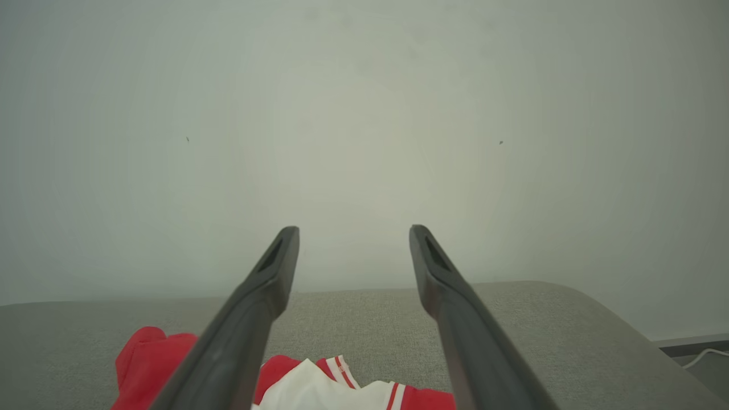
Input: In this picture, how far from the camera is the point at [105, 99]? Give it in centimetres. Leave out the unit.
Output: 46.7
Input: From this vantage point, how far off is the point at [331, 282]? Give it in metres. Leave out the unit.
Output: 0.549
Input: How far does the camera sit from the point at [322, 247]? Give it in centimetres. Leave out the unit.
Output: 52.9
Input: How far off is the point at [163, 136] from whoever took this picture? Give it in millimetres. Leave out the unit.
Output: 482
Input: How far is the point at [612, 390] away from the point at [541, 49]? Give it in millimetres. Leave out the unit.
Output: 451
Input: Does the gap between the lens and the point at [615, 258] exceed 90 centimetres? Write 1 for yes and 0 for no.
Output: 0
